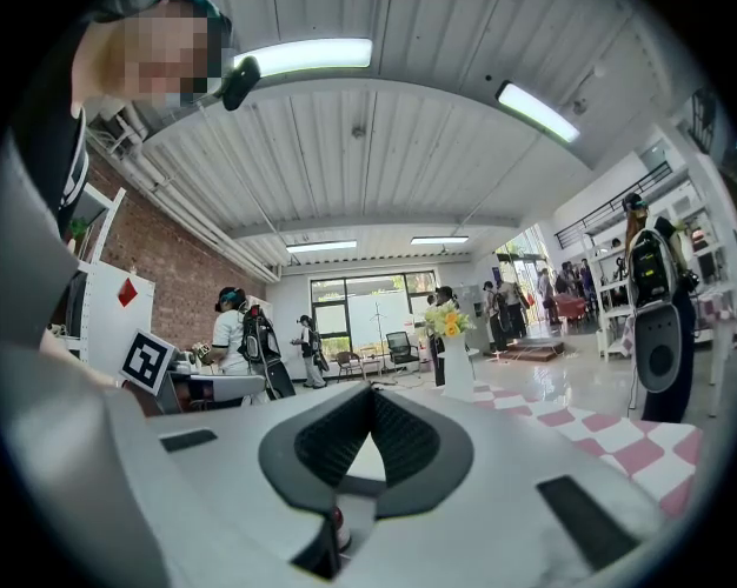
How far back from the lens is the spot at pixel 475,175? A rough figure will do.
7 ft.
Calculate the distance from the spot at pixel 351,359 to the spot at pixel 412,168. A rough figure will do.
12 ft.
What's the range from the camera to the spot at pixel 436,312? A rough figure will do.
2 ft.
